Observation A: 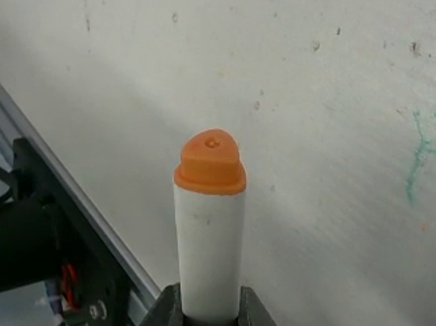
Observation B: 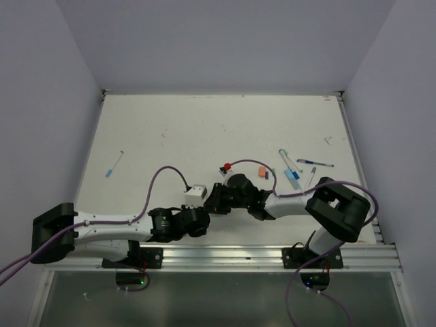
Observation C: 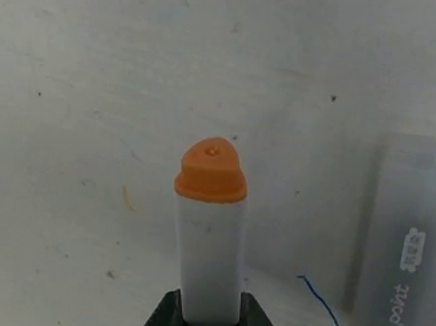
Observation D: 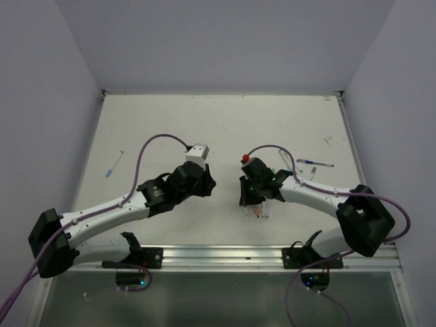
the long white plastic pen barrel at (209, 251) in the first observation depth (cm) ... 10
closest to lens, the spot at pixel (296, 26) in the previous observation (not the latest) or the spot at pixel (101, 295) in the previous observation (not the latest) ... spot at pixel (296, 26) in the previous observation (not the latest)
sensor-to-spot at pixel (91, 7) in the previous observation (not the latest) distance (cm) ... 15
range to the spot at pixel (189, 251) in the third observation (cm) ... 10
